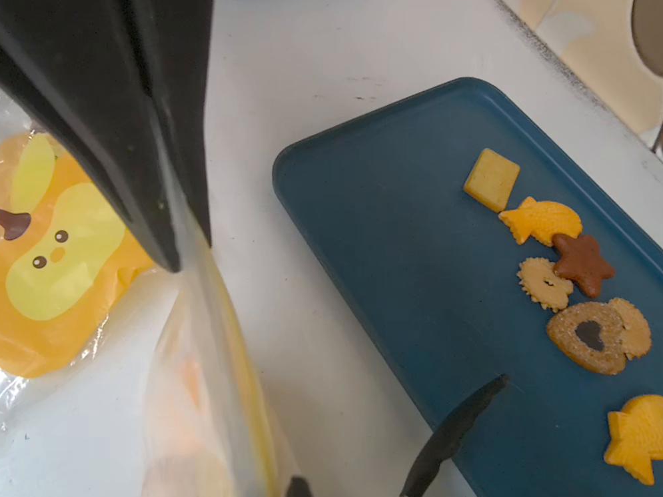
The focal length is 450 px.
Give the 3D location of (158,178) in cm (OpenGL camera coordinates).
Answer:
(-3.9, 1.5, -9.6)

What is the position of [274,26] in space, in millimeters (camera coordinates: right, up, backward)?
(-61, 212, -457)

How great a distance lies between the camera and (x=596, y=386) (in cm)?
34.7

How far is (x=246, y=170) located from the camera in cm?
35.5

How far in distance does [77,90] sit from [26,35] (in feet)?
0.04

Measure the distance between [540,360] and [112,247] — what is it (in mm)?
302

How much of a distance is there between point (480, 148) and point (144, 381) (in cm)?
34.9

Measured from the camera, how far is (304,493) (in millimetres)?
73

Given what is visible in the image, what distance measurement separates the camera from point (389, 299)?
1.087 feet

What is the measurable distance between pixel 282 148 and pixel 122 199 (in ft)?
0.95

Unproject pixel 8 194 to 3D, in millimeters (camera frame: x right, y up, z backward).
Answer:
(-206, 33, -259)

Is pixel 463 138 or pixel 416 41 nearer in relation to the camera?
pixel 463 138

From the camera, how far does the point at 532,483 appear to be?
0.976 feet

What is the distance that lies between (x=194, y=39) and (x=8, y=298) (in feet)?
0.77

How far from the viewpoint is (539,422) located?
32.0 centimetres

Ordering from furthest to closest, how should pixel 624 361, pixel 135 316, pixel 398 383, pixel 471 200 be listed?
pixel 471 200 > pixel 624 361 > pixel 398 383 > pixel 135 316

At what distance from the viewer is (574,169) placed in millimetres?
447

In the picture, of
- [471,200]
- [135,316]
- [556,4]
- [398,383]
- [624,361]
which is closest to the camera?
[135,316]

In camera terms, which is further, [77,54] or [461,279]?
[461,279]

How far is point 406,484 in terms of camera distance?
0.27 meters

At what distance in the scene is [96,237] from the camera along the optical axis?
0.853 feet

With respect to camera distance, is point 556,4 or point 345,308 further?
point 556,4

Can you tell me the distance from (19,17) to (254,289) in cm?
25.5
